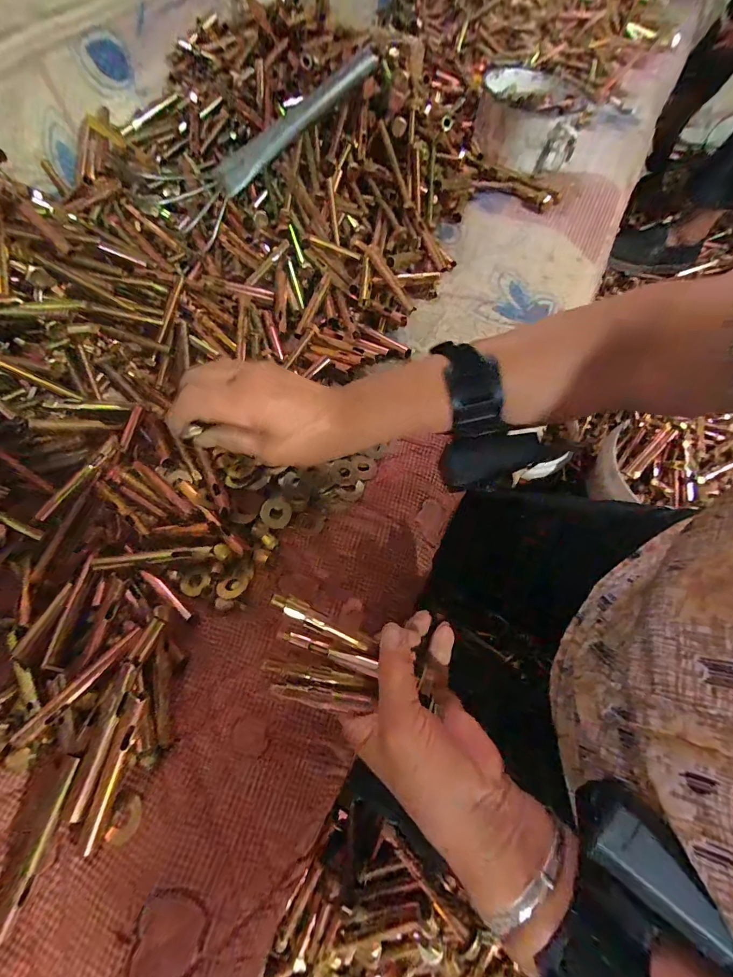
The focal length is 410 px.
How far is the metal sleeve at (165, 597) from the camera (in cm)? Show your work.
Edge pixels: (141, 570), (190, 619)
True size ≈ 5.1 cm
Size in the image = √((190 - 141)² + (619 - 570)²) = 69 px
Depth = focal length · true size / size in the image = 410 · 5.1 / 69 = 30.3 cm
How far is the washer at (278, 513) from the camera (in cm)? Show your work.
Edge pixels: (275, 496), (275, 530)
True size ≈ 2.8 cm
Size in the image = 530 - 496 = 34 px
Depth = focal length · true size / size in the image = 410 · 2.8 / 34 = 33.8 cm
